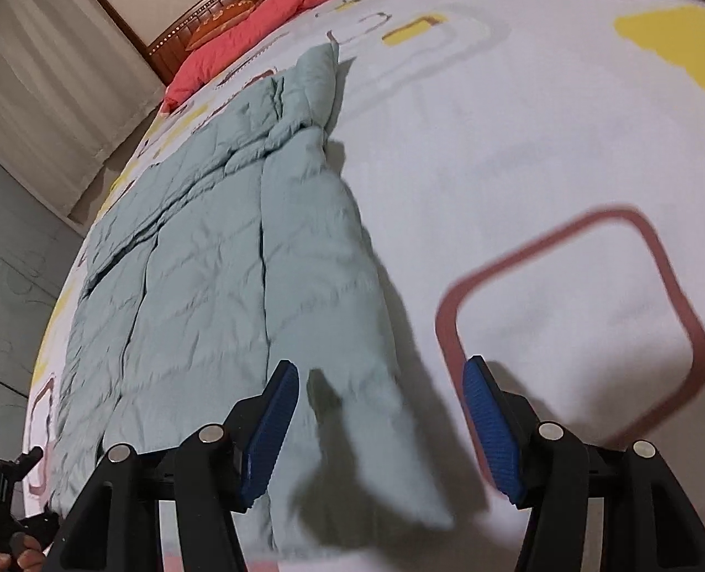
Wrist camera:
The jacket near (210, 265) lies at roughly 22.9 centimeters from the camera.
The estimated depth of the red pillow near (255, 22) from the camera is 101.6 centimeters.
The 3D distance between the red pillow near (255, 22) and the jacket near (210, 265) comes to 133.3 centimeters.
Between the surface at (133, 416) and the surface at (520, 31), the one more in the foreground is the surface at (133, 416).
